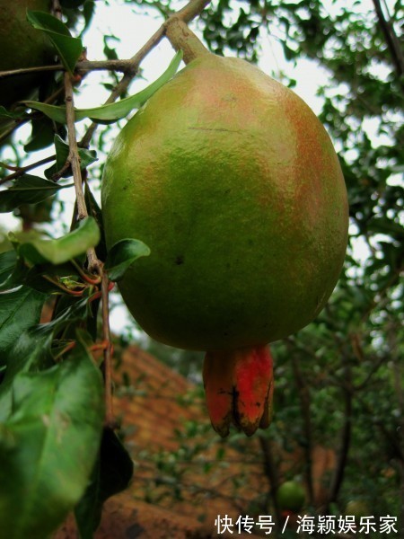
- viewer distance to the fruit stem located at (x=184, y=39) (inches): 12.3
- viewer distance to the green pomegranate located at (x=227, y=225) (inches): 10.0
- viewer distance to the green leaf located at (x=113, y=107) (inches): 11.3
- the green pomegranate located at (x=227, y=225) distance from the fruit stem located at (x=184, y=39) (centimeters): 8.8
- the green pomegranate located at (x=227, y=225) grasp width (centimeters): 6.9
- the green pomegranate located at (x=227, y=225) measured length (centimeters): 10.8
